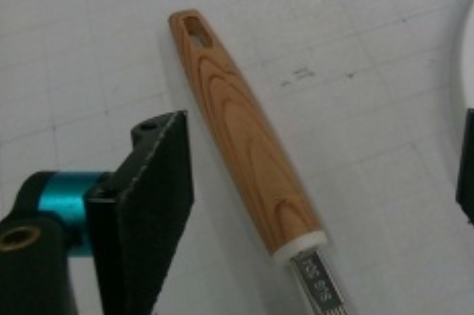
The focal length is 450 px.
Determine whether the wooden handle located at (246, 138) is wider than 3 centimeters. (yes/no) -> no
